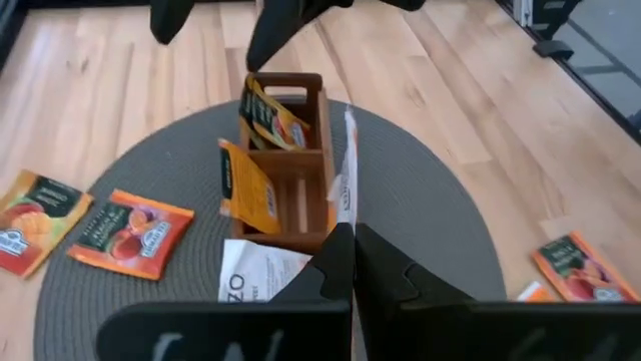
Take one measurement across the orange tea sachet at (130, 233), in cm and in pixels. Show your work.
Physical size ≈ 6.7 cm
Edges: (119, 272), (141, 197)
Apparent size = √((141 − 119)² + (272 − 197)²) = 78 px
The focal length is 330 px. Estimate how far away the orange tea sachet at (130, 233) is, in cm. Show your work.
Depth = focal length × physical size / apparent size = 330 × 6.7 / 78 = 28.3 cm
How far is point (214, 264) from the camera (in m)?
0.26
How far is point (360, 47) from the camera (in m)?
0.45
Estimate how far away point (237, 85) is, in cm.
38.6
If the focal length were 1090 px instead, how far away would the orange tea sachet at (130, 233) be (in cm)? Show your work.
Depth = focal length × physical size / apparent size = 1090 × 6.7 / 78 = 93.6 cm
